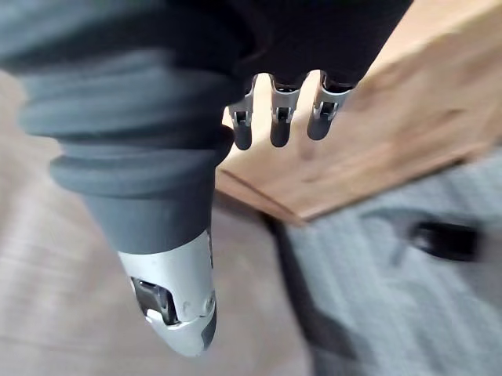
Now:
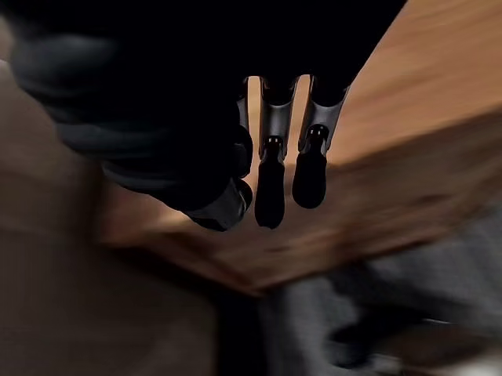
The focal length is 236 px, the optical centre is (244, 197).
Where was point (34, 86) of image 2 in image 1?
on the gripper
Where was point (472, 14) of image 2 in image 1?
out of view
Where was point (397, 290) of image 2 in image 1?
[443, 222]
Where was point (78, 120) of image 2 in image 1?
on the gripper
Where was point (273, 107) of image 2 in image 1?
on the gripper
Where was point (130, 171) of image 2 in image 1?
on the gripper
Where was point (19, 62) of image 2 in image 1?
on the gripper
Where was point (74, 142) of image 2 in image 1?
on the gripper
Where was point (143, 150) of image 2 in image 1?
on the gripper
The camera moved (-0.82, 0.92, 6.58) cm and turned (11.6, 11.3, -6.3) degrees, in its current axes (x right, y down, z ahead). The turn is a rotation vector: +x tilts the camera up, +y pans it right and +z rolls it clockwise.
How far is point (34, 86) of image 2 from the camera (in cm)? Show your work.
Same point in image 1: it moves with the camera, so can't triangulate
Depth by eye ≈ 4.4 cm
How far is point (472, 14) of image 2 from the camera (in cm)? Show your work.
Same point in image 1: out of view, so can't triangulate
Depth by eye ≈ 19.7 cm
